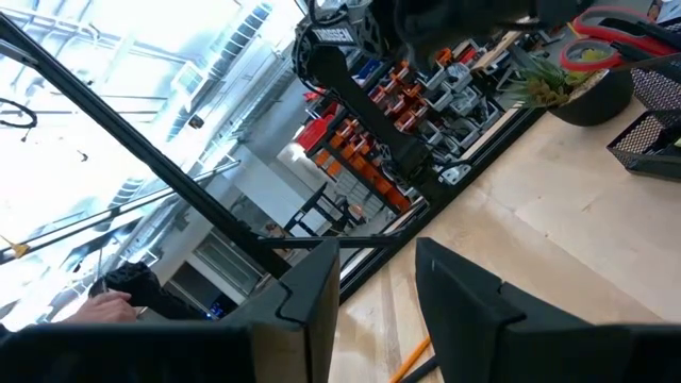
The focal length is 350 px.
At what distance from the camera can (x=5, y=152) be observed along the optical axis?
283.1cm

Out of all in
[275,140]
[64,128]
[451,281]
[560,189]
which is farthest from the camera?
[275,140]

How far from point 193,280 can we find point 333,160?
2.74m

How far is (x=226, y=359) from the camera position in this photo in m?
0.03

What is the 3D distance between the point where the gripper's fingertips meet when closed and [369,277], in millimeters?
660

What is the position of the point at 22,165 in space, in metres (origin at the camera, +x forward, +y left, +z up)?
(3.022, 2.823, 0.246)

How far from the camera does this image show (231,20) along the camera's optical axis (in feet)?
13.06

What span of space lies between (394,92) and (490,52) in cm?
66.7

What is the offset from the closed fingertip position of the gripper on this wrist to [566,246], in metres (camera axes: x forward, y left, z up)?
(0.246, -0.225, -0.037)

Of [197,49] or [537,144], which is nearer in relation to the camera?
[537,144]

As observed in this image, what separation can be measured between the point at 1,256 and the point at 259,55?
10.849 ft

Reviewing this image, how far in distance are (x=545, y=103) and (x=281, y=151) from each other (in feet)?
14.76

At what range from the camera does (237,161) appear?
479.4cm

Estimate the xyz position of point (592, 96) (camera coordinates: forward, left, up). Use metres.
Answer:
(0.438, -0.324, 0.125)

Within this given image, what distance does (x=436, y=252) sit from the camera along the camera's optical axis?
0.295ft

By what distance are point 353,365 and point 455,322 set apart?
512mm

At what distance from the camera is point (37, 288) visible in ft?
12.55

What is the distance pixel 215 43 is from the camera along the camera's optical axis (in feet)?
13.23

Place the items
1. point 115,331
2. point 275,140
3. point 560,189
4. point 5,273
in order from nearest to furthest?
point 115,331 < point 560,189 < point 5,273 < point 275,140

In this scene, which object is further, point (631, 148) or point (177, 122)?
point (177, 122)

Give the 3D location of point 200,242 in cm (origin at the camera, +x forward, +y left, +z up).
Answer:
(444.2, 181.8, -63.5)

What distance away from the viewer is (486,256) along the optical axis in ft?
1.50

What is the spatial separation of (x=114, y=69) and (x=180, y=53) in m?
0.79

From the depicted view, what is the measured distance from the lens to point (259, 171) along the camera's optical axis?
4.80m

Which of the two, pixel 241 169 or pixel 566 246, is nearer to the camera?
pixel 566 246

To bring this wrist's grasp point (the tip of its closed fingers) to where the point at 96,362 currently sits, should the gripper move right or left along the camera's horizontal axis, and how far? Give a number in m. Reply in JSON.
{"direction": "left", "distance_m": 0.036}

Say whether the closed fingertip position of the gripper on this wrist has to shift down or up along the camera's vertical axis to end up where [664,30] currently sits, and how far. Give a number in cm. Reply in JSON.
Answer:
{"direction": "up", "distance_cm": 16.4}
